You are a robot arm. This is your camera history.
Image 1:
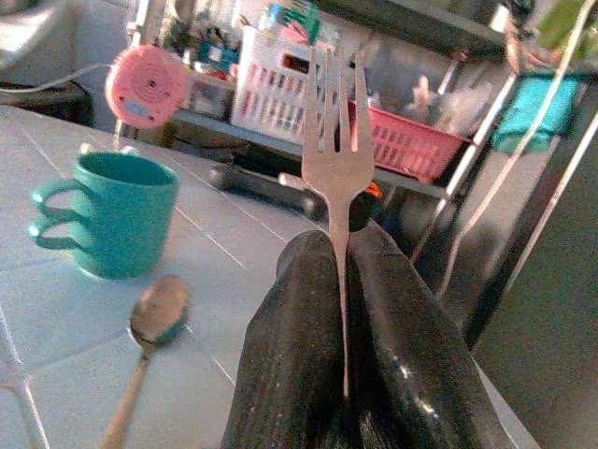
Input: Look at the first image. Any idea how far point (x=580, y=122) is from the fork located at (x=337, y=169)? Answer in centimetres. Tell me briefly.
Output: Around 72.9 cm, point to point.
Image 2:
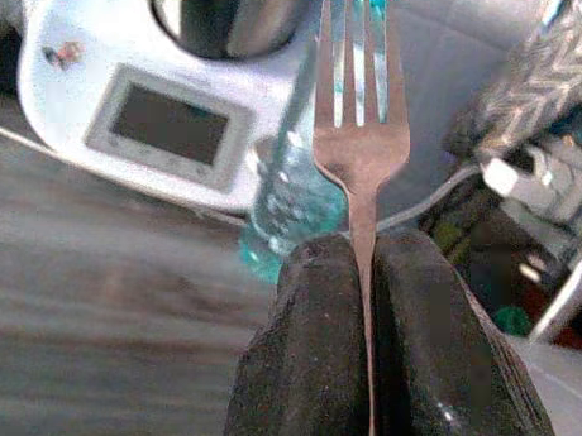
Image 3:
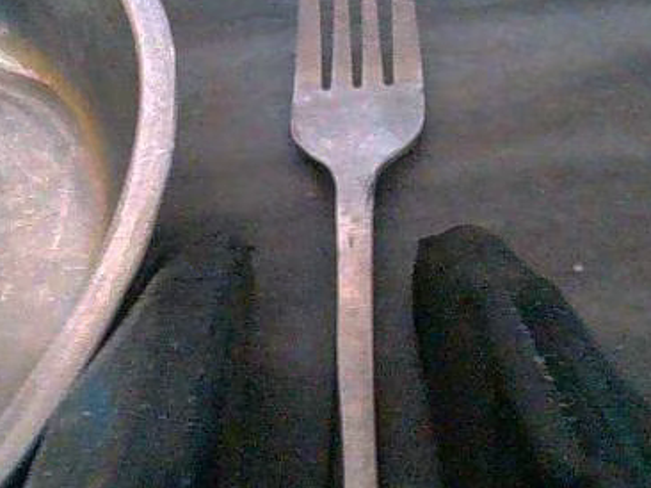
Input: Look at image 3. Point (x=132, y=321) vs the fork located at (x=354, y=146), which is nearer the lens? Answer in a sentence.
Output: Point (x=132, y=321) is the nearer one.
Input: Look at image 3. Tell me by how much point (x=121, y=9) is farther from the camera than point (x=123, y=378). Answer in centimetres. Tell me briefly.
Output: Roughly 4.3 cm.
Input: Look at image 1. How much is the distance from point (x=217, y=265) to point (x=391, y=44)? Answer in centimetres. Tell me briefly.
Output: Around 94.8 cm, point to point.
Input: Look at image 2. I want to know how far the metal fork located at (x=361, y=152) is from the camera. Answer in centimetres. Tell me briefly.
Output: 12.1 cm, roughly.
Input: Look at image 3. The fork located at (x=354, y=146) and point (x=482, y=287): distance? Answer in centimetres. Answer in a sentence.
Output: I get 4.2 cm.
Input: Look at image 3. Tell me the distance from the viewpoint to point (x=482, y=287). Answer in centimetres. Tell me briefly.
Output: 8.7 cm, roughly.
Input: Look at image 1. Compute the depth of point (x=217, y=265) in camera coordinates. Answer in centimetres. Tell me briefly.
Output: 39.5 cm from the camera.
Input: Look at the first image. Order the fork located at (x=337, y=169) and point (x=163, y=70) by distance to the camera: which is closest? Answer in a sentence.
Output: The fork located at (x=337, y=169) is closest.
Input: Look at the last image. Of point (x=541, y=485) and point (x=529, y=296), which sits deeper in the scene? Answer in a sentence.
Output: I think point (x=529, y=296).
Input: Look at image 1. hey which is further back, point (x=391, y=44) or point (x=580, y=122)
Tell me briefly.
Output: Point (x=391, y=44), I'd say.
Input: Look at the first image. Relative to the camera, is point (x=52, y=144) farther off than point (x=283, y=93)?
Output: no
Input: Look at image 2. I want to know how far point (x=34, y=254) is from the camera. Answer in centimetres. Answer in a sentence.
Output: The depth is 31.7 cm.
